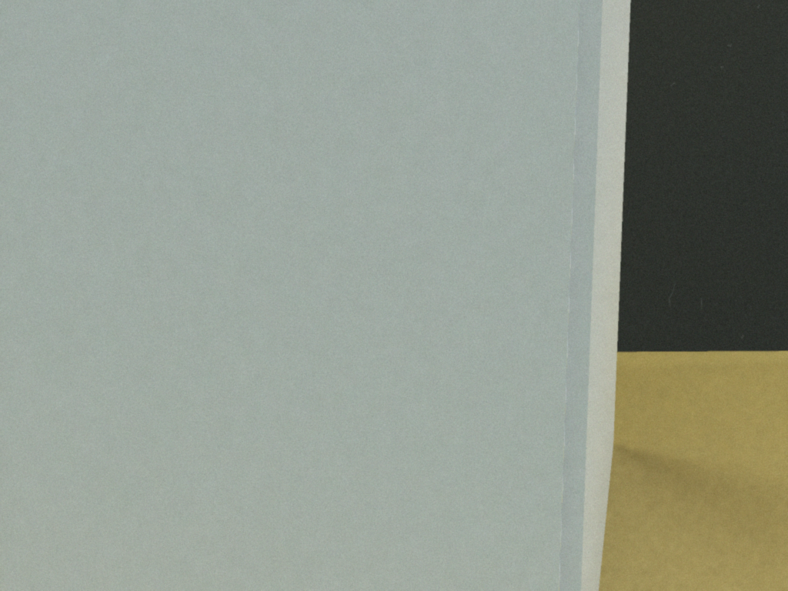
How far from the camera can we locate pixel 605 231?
0.794 m

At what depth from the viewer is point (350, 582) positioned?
2.338 feet

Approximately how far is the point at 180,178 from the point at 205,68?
0.97 inches

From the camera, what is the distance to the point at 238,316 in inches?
27.54

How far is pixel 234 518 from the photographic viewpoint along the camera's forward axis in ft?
2.334

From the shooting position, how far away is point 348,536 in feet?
2.329

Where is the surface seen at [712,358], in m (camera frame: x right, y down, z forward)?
(0.112, 0.022, 1.135)

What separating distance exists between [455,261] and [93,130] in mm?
83

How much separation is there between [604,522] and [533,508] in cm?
24.3

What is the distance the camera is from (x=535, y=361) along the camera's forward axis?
696 millimetres

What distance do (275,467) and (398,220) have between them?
2.46 inches

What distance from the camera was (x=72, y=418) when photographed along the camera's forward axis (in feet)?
2.326

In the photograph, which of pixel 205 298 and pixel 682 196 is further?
pixel 682 196

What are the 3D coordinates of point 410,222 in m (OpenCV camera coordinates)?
(0.004, -0.016, 0.690)

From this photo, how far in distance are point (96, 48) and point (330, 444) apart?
0.100m

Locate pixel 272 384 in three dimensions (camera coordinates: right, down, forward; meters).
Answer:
(-0.027, 0.019, 0.703)

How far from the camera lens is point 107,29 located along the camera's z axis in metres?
0.686

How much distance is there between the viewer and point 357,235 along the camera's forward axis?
2.272 ft

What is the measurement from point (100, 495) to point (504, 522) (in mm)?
90
